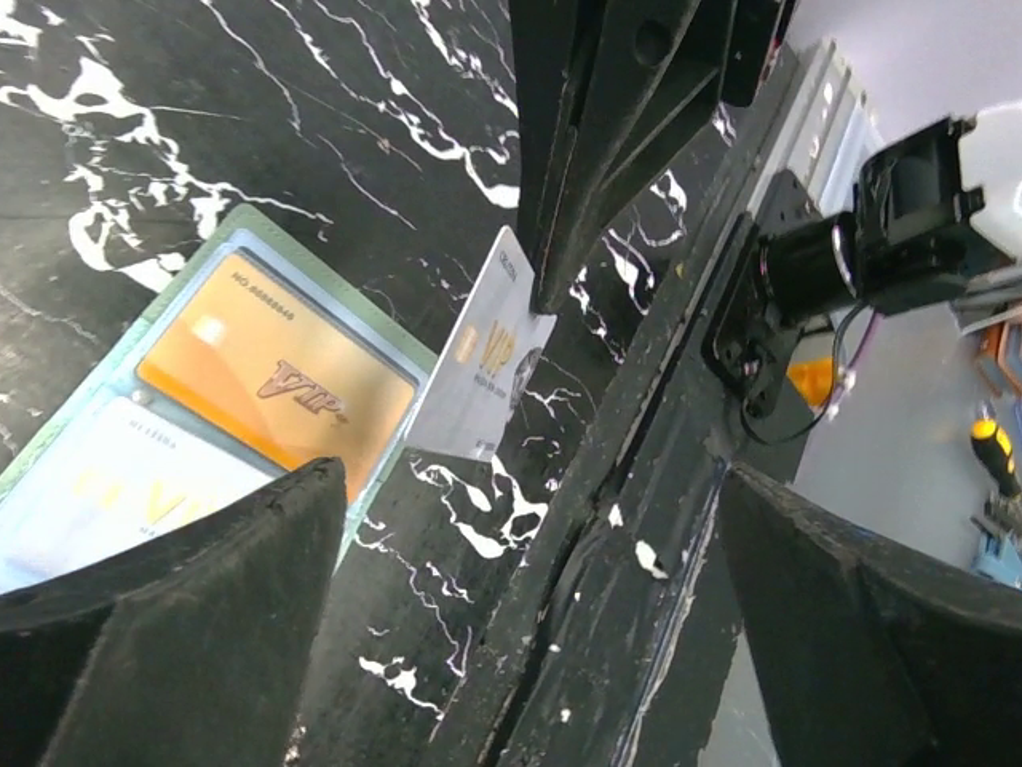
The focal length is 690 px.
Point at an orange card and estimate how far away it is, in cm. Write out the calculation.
Pixel: (254, 360)
Opposite edges: (182, 309), (379, 456)
Span in the image = sqrt((379 - 182)^2 + (456 - 309)^2) = 246 px
Real span: about 8.6 cm
Distance from the camera = focal length * real span / span in the image = 690 * 8.6 / 246 = 24.1 cm
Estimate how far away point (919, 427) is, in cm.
60.2
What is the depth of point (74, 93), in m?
0.23
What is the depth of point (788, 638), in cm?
10.7
